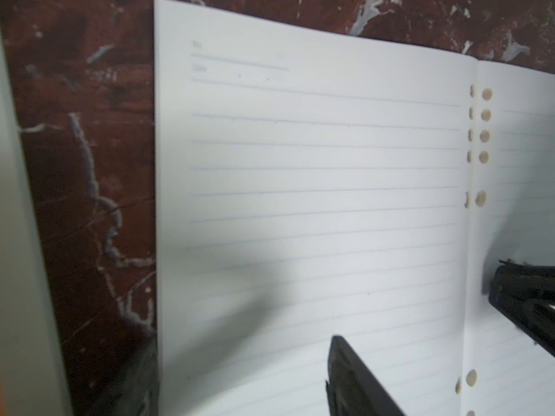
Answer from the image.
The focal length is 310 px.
### How far must the jaws travel forward to reach the level of the page at (545, 123)?
10.2 centimeters

### Is the notebook at (363, 167) on the gripper's line, within 3 centimeters?
no

### Compute the distance along the gripper's forward axis from the finger tips to the notebook at (363, 167).
5.0 centimeters

